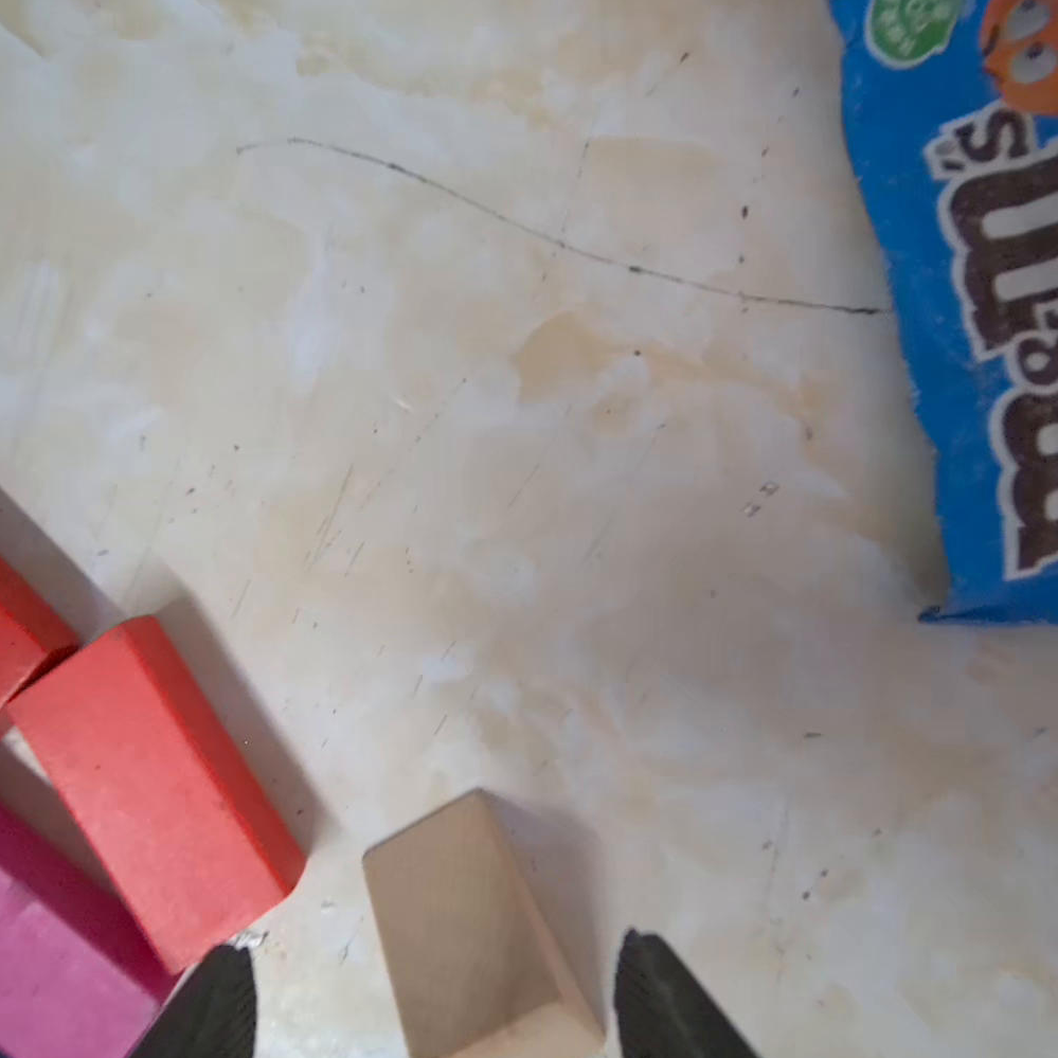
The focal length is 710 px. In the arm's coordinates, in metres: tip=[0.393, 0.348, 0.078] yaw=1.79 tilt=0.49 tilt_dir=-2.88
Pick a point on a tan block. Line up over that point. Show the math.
Tan block: pixel (479, 954)
Where the gripper would land: (441, 845)
Error right in the picture ≈ 0.008 m
Error up in the picture ≈ -0.014 m
Picture right, in the arm's axes = (cos(yaw), sin(yaw)) = (cos(1.79), sin(1.79)) = (-0.217, 0.976)
Picture up, in the arm's axes = (-sin(yaw), cos(yaw)) = (-0.976, -0.217)
Move = error right * picture right + error up * picture up = 0.008 * (-0.217, 0.976) + (-0.014) * (-0.976, -0.217) = (0.012, 0.011) m
Goal = tip + move = (0.393, 0.348) + (0.012, 0.011) = (0.405, 0.359) m
Length of the move = sqrt(0.012^2 + 0.011^2) = 0.016 m
Lined up already (within 0.02 m)? 0.016 < 0.02, so yes
